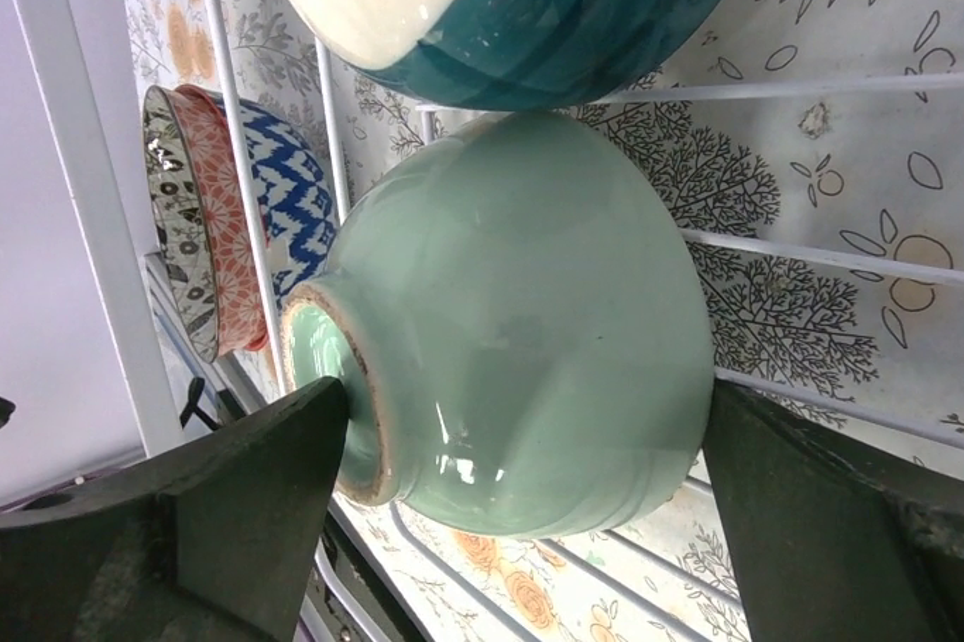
How far forward must the end effector still travel before its fingertips draw even with the dish rack @ [102, 205]?
A) 7.0 cm B) 23.8 cm C) 12.9 cm D) 3.8 cm
D)
How should I move, left or right, to get my gripper in line with the dish rack @ [102, 205]?
A) left B) right
A)
Compute the lateral displacement of the pale green bowl @ [500, 311] from the center of the fingertips. Use cm.
0.4 cm to the left
